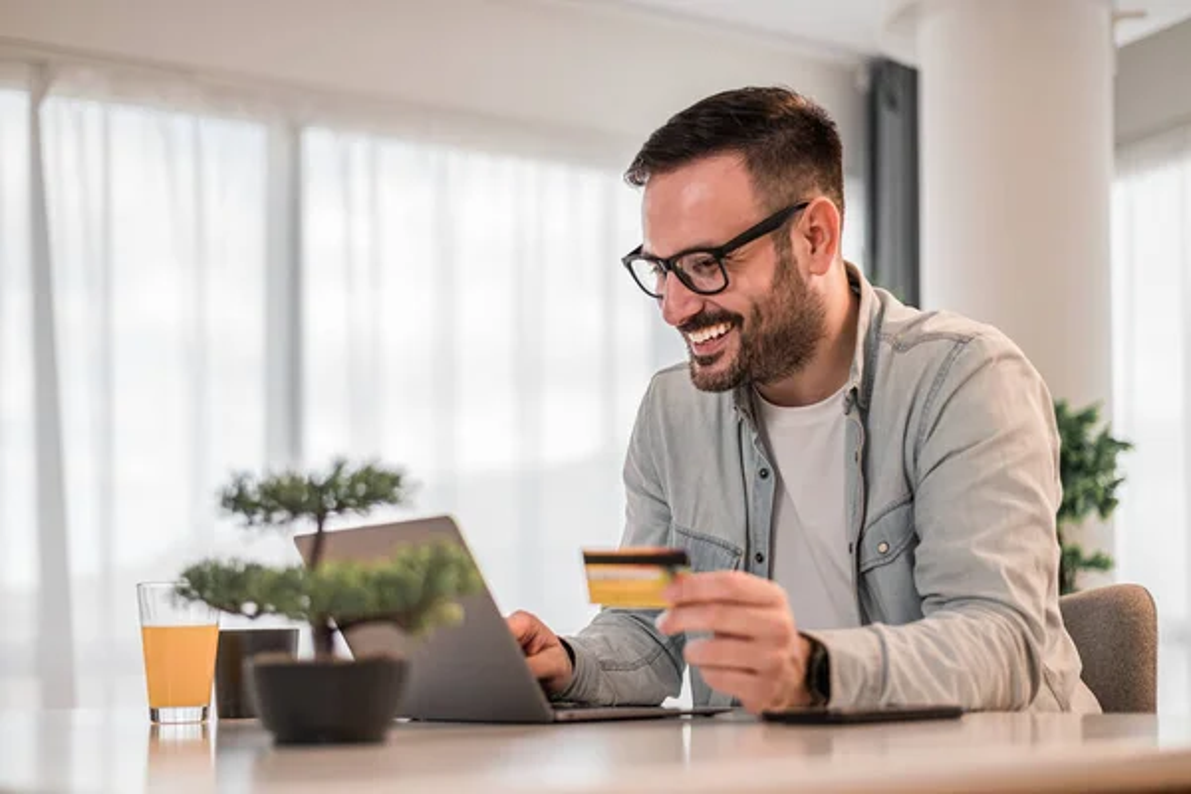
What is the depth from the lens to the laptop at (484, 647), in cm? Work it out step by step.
Edge pixels: (327, 533), (723, 712)
Physical span across the view ~ 34.5 cm
Span in the image = sqrt((723 - 327)**2 + (712 - 533)**2) = 435 px
Focal length ~ 2630 px
Depth = focal length * physical span / span in the image = 2630 * 34.5 / 435 = 208.6 cm
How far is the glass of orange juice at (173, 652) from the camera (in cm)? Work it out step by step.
Edge pixels: (174, 583), (174, 723)
Physical span across the view ~ 11.3 cm
Span in the image = 723 - 583 = 140 px
Depth = focal length * physical span / span in the image = 2630 * 11.3 / 140 = 212.3 cm
